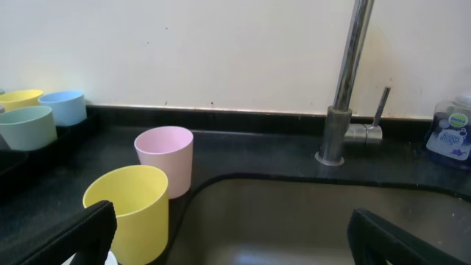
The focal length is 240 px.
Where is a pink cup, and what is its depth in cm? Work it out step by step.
Location: (165, 160)
Endpoints: (140, 162), (192, 162)
Size in the image = 192 - 140 = 52 px
Real size: about 6.6 cm
Distance from the camera = focal length * real size / size in the image = 240 * 6.6 / 52 = 30.5 cm
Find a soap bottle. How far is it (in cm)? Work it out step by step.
Location: (450, 136)
Endpoints: (447, 100), (447, 165)
Size in the image = 165 - 100 = 65 px
Real size: about 11.5 cm
Distance from the camera = focal length * real size / size in the image = 240 * 11.5 / 65 = 42.5 cm
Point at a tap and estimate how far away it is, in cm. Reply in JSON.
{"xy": [346, 81], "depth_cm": 36.0}
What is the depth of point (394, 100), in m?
0.47
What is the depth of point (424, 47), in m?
0.43
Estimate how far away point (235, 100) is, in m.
0.50
